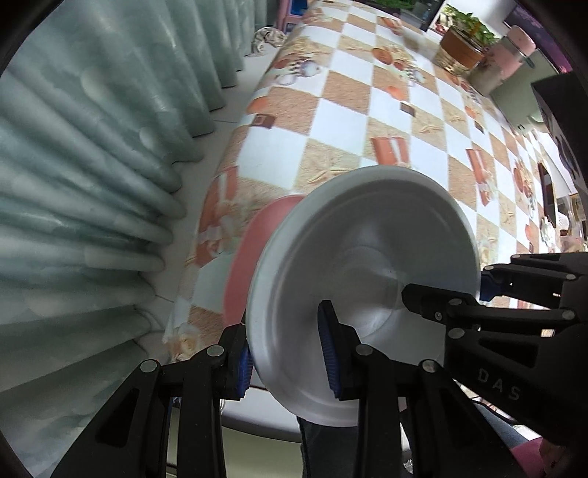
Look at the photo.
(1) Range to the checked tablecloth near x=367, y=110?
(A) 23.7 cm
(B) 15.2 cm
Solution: A
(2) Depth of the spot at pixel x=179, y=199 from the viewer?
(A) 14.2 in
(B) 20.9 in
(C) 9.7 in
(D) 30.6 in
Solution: D
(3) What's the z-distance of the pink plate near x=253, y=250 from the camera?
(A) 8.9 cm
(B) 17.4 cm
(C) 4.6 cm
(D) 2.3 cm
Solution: B
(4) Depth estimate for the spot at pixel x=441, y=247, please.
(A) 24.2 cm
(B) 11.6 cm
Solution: B
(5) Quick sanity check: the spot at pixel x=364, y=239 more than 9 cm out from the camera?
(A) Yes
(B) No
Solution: A
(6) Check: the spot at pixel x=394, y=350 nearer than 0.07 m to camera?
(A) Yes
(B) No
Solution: B
